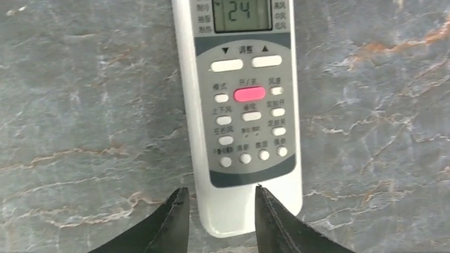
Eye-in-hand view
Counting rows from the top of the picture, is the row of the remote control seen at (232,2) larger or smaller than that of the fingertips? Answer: Smaller
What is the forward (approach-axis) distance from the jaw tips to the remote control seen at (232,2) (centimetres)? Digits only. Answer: 6
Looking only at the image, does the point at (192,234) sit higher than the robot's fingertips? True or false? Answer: False
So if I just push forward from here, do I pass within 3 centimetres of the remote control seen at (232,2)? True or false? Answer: False
